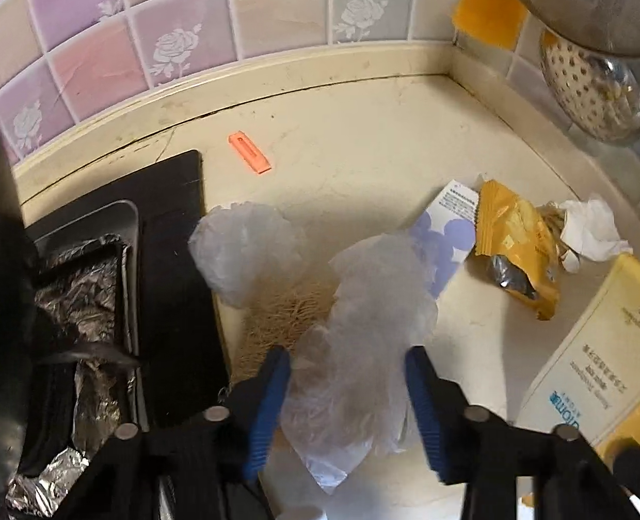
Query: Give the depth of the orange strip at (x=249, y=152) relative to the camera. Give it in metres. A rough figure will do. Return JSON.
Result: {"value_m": 0.27}
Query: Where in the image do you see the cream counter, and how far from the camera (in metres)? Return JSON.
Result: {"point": [382, 139], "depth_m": 0.28}
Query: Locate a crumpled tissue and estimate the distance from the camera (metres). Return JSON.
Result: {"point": [589, 232], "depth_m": 0.19}
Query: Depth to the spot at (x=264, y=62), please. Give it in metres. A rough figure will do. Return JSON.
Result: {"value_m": 0.30}
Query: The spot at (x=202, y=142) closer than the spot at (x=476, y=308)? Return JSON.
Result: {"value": false}
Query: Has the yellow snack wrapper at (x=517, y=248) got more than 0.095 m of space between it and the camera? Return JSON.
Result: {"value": true}
